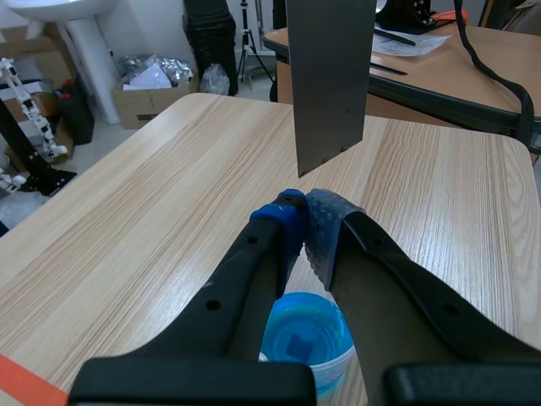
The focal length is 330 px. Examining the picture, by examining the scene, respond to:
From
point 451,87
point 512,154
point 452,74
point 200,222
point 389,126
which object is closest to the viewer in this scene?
point 200,222

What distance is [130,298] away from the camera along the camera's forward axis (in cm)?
33.3

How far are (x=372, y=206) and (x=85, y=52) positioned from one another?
7.216 feet

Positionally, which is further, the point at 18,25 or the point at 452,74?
the point at 18,25

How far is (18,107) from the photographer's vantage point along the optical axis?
1.732 m

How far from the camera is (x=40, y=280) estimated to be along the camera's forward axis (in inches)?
14.00

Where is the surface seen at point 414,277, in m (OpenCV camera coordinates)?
(0.027, 0.013, 0.062)

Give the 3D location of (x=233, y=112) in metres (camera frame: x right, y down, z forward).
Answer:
(-0.073, -0.179, 0.614)

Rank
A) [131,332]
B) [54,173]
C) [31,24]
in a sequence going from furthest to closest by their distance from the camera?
[31,24], [54,173], [131,332]

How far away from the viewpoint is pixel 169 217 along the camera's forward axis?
41.7cm

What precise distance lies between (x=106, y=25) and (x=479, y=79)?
7.778ft

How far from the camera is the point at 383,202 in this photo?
0.415 meters

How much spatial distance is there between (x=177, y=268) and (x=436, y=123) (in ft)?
1.729

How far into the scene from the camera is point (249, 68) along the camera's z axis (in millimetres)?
2529

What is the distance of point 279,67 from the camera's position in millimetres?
964

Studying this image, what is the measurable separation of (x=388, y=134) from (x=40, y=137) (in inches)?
74.47

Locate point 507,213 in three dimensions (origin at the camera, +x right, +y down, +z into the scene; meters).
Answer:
(0.277, 0.005, 0.389)

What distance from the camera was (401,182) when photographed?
17.40 inches

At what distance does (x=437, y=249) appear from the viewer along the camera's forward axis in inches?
14.06

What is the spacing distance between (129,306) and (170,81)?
2069mm

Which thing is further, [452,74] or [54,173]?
[54,173]

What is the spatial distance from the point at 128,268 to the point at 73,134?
203.7 cm

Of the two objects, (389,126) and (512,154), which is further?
(389,126)
